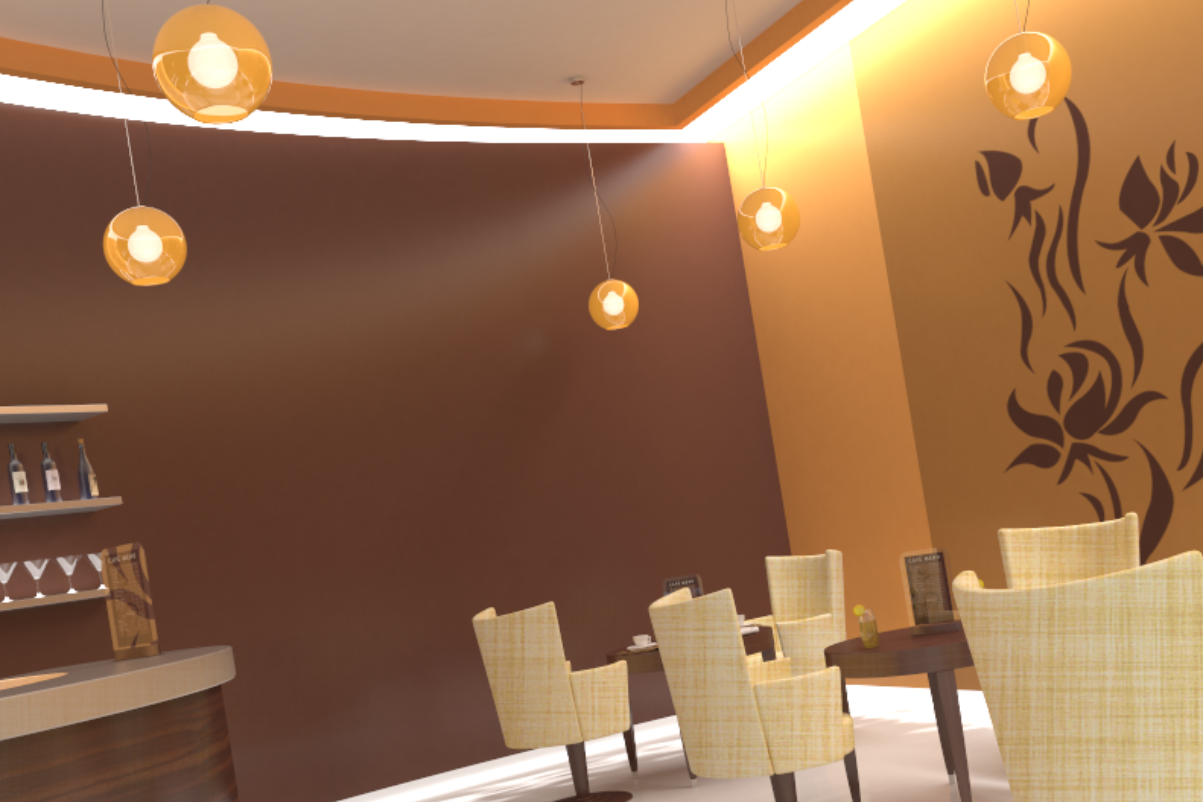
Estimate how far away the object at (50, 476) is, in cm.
628.9
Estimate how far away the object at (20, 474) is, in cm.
616.1
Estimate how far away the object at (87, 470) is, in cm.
642.9
